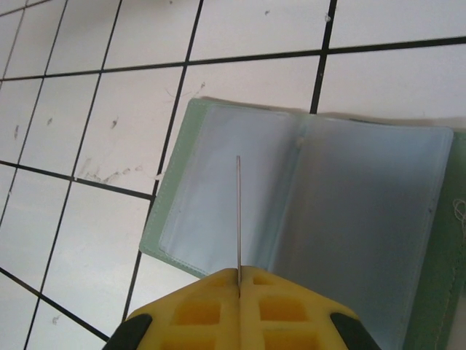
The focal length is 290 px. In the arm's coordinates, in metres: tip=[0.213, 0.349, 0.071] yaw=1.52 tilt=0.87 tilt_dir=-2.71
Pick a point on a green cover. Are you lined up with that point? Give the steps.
Green cover: at (442, 280)
Going straight down, the gripper lands at: (291, 275)
Gap right in the picture ~ 0.060 m
Gap up in the picture ~ -0.002 m
Picture right, in the arm's axes = (cos(yaw), sin(yaw)) = (cos(1.52), sin(1.52)) = (0.051, 0.999)
Picture up, in the arm's axes = (-sin(yaw), cos(yaw)) = (-0.999, 0.051)
Move = gap right * picture right + gap up * picture up = 0.060 * (0.051, 0.999) + (-0.002) * (-0.999, 0.051) = (0.005, 0.060) m
Goal = tip + move = (0.213, 0.349) + (0.005, 0.060) = (0.218, 0.409) m
Length of the move = sqrt(0.005**2 + 0.060**2) = 0.060 m
Lined up (within 0.02 m)? 0.060 >= 0.02, so no
